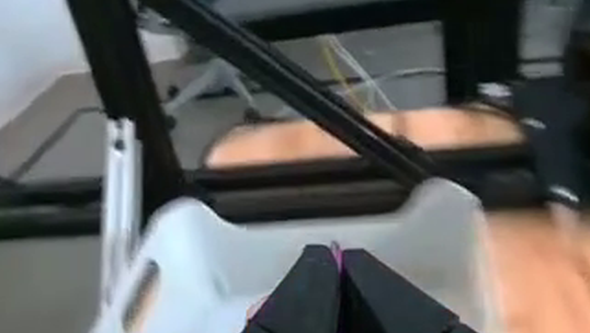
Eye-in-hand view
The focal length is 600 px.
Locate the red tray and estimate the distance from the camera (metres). not in frame
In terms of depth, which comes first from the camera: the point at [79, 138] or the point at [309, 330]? the point at [309, 330]
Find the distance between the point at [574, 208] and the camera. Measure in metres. approx. 0.428 meters
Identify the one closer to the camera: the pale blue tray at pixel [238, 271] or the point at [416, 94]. the pale blue tray at pixel [238, 271]
